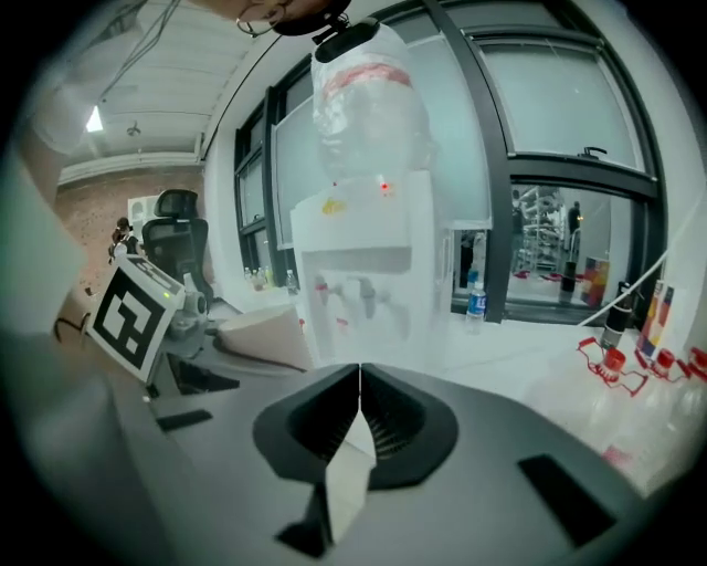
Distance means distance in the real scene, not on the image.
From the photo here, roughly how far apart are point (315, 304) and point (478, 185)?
31.36 inches

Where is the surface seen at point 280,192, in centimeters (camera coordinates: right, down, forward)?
(-68.4, -79.1, 129.7)

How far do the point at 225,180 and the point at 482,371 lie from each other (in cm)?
279.9

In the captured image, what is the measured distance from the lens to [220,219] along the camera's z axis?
1623mm

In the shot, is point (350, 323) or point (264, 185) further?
point (264, 185)

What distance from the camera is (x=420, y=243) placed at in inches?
7.66

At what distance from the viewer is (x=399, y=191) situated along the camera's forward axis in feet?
0.620

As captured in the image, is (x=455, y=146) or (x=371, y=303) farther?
(x=455, y=146)

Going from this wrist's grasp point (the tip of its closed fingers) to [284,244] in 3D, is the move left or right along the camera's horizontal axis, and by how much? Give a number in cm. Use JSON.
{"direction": "left", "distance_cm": 64.9}

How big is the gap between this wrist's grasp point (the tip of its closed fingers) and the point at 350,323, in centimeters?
24.0

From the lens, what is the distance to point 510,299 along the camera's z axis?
645mm

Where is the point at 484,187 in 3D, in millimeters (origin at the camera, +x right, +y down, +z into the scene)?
(539, -404, 552)

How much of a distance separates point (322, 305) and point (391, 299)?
177 millimetres

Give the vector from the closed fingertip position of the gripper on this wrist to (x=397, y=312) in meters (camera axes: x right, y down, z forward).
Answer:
(0.073, -0.004, 0.164)

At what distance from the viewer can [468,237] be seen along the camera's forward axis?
0.711 meters

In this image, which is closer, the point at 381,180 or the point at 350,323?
the point at 381,180

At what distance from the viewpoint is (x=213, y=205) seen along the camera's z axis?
5.221 ft

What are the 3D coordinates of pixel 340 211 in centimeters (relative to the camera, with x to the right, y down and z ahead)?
(-2.6, -11.0, 24.6)

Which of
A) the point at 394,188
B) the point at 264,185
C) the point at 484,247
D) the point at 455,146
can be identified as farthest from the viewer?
the point at 264,185

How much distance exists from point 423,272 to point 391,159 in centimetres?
21.4

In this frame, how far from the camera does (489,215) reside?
0.566 metres

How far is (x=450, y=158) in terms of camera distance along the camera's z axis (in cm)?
59.3

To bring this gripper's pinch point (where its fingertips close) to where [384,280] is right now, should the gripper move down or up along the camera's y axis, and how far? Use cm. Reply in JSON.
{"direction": "up", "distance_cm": 5.7}

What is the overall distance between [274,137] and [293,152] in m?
0.399

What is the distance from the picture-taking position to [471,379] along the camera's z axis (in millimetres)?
381

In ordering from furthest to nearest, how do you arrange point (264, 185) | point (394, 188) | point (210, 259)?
point (210, 259) > point (264, 185) > point (394, 188)

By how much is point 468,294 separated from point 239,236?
2.424m
